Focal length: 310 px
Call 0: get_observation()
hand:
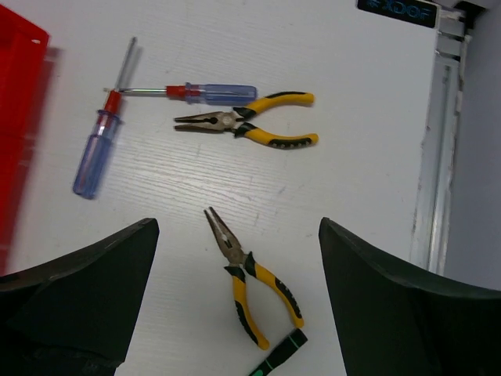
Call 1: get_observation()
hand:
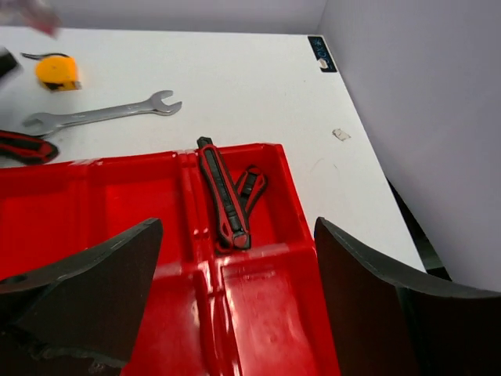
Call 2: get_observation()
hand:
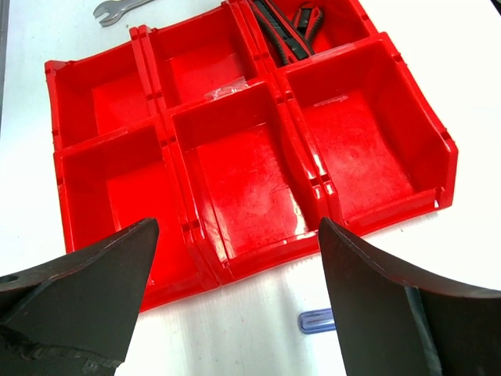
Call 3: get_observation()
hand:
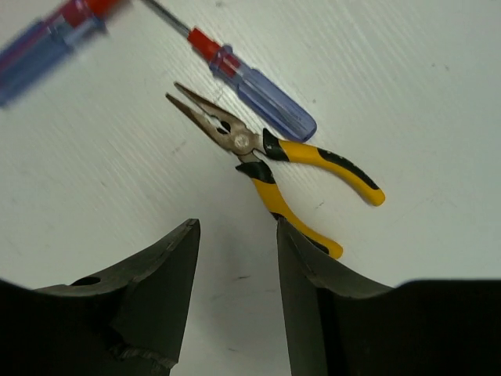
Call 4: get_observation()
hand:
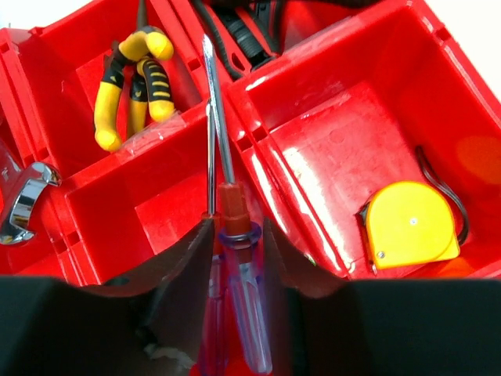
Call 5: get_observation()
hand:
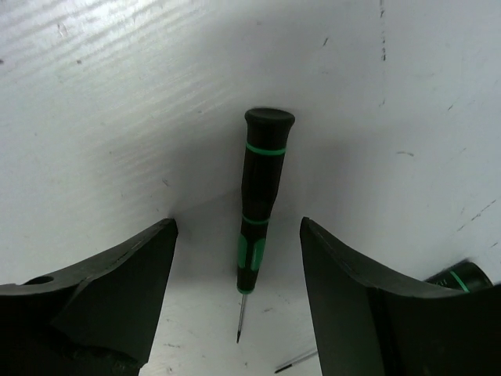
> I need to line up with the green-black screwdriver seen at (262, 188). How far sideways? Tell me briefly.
Probably 0.011 m right.
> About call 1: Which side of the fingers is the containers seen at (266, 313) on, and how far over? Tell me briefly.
About 0.025 m right.
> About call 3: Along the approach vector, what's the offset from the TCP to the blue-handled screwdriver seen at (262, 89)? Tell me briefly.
0.098 m or so.
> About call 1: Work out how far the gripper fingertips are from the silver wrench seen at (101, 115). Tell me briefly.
Something like 0.404 m.
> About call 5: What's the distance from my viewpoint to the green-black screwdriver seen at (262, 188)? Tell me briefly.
0.131 m or so.
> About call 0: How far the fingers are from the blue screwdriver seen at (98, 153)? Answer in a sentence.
That's about 0.248 m.
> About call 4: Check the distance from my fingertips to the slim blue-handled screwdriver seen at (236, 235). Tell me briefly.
0.011 m in a straight line.
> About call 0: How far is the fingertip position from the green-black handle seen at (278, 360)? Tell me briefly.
About 0.244 m.
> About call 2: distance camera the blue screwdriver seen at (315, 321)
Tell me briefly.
Looks like 0.296 m.
